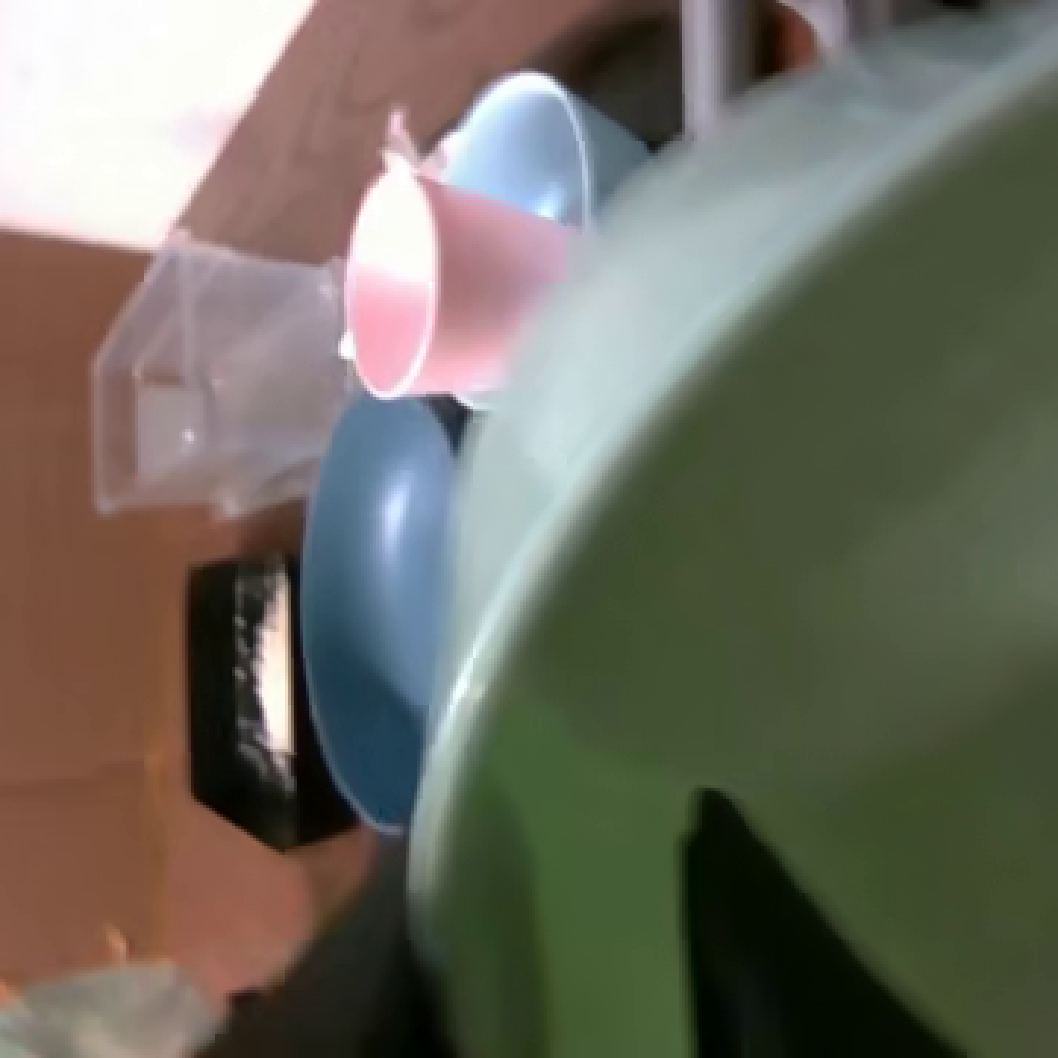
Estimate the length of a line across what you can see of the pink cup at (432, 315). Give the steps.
Real span ≈ 7.1 cm
Endpoints: (401, 395), (480, 195)
Span in pixels = √((480 - 401)² + (395 - 195)²) = 215 px
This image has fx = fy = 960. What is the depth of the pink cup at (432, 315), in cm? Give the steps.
Distance from the camera = focal length · real span / span in pixels = 960 · 7.1 / 215 = 31.7 cm
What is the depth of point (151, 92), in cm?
79.9
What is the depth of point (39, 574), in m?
1.05
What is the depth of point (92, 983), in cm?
104.4
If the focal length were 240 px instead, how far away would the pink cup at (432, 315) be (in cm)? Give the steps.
Distance from the camera = focal length · real span / span in pixels = 240 · 7.1 / 215 = 7.9 cm
